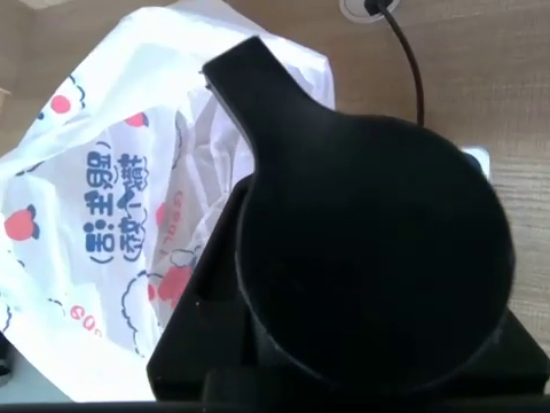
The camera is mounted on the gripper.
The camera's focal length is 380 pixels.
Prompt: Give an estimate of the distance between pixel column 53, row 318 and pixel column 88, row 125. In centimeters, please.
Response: about 15.0 cm

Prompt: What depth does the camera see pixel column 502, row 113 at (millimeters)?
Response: about 250 mm

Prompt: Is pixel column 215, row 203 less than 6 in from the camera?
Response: no

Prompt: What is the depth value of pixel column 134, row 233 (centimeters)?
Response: about 35.2 cm

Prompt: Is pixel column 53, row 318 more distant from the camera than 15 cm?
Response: yes

